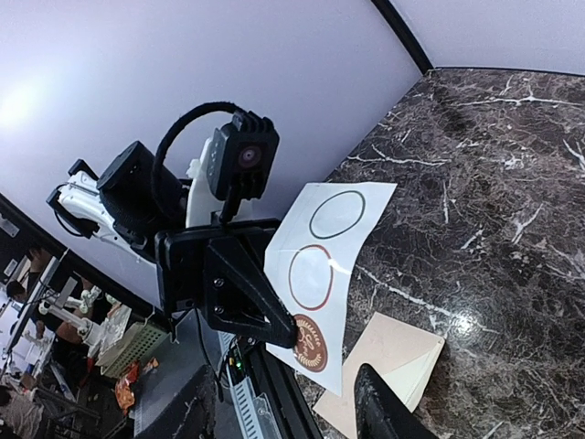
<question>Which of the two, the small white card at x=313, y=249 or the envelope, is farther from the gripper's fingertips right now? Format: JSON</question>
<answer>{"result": "envelope"}</answer>
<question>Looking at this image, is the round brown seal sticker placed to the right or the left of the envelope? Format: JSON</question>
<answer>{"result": "left"}</answer>
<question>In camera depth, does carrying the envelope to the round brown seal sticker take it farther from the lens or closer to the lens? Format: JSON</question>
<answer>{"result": "closer"}</answer>
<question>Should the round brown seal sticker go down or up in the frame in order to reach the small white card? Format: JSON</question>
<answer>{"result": "up"}</answer>
